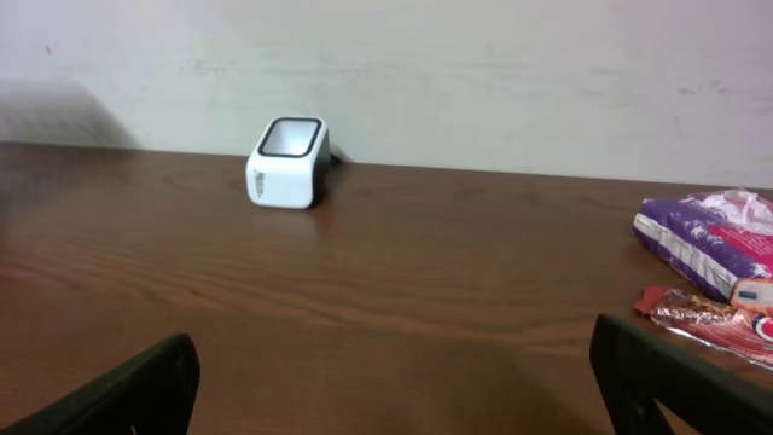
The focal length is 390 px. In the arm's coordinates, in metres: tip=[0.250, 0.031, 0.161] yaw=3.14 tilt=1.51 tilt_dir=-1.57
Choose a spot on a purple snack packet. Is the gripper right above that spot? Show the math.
Purple snack packet: at (707, 230)
Going straight down, the gripper lands: below the picture
Error right in the picture ≈ 0.298 m
Error up in the picture ≈ 0.245 m
Picture right, in the arm's axes = (cos(yaw), sin(yaw)) = (cos(3.14), sin(3.14)) = (-1.000, 0.002)
Picture up, in the arm's axes = (-sin(yaw), cos(yaw)) = (-0.002, -1.000)
Move = error right × picture right + error up × picture up = 0.298 × (-1.000, 0.002) + 0.245 × (-0.002, -1.000) = (-0.298, -0.244) m
Goal = tip + move = (0.250, 0.031) + (-0.298, -0.244) = (-0.048, -0.213) m
Length of the move = √((-0.298)² + (-0.244)²) = 0.385 m
Lined up (within 0.02 m)? 0.385 ≥ 0.02, so no
